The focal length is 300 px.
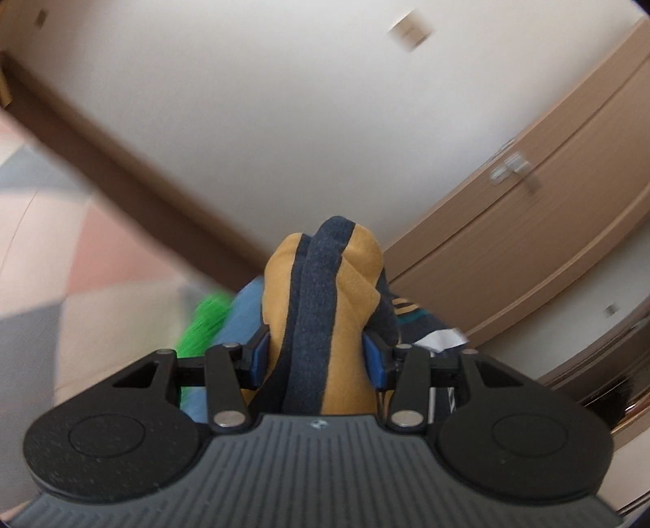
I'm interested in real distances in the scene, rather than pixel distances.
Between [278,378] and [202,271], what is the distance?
3.192 feet

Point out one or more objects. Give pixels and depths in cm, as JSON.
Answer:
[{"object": "patchwork bed cover", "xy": [81, 260], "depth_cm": 18.7}, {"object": "door", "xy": [528, 228], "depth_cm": 93.8}]

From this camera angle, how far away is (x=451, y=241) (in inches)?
39.08

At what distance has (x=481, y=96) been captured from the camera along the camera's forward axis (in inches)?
30.57

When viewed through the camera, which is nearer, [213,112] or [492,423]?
[492,423]

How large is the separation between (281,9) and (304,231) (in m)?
0.79

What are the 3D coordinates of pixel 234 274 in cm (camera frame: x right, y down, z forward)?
(-31.4, 5.2, 109.7)

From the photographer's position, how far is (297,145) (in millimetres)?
928

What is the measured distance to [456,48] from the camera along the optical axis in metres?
0.69

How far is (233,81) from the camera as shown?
79.6cm

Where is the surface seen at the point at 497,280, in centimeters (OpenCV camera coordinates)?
(73.6, 8.3, 109.8)

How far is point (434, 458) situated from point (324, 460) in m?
0.02

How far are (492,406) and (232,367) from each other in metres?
0.07

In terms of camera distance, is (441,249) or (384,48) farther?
(441,249)

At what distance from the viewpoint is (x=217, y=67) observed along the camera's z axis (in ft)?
2.51

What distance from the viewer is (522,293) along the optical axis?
3.739 feet

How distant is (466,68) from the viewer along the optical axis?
28.63 inches
